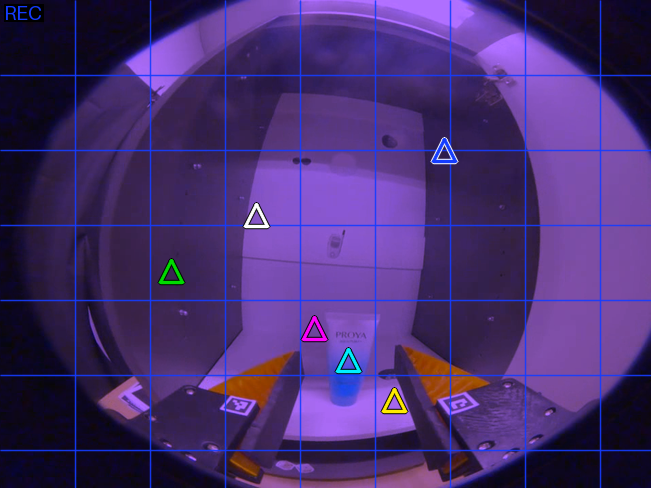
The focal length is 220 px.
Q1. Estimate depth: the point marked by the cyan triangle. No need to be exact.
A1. 0.21 m

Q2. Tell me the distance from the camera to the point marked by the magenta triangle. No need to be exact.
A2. 0.44 m

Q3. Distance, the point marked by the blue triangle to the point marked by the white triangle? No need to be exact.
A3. 0.43 m

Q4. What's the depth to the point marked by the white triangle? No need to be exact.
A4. 0.43 m

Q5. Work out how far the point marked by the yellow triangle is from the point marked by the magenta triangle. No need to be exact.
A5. 0.26 m

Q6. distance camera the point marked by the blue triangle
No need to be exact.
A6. 0.37 m

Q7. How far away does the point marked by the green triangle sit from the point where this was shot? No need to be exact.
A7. 0.18 m

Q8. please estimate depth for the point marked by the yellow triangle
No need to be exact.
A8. 0.21 m

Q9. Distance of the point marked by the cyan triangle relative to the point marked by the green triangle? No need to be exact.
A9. 0.22 m

